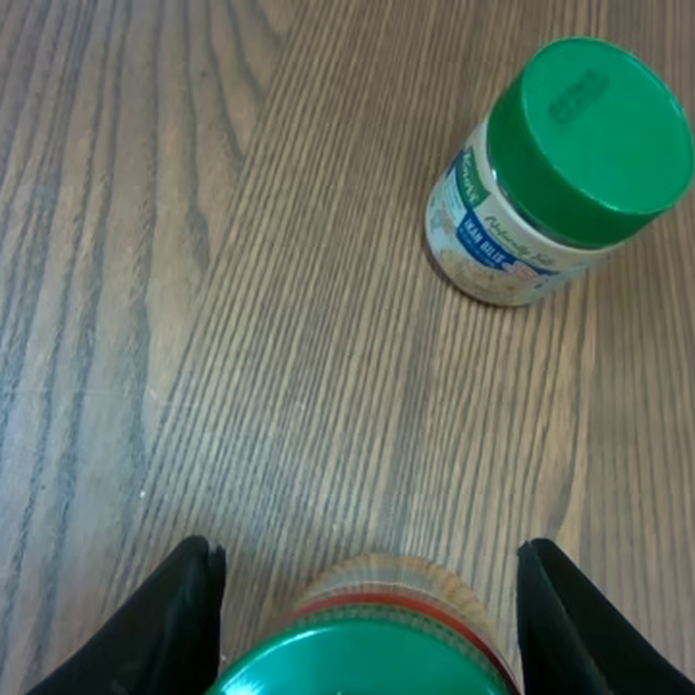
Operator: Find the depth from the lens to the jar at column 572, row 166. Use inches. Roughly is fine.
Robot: 7
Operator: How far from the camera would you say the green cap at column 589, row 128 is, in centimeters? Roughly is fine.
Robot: 20
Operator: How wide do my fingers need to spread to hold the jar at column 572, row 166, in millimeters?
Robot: 60
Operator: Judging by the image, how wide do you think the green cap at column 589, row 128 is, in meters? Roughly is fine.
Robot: 0.06
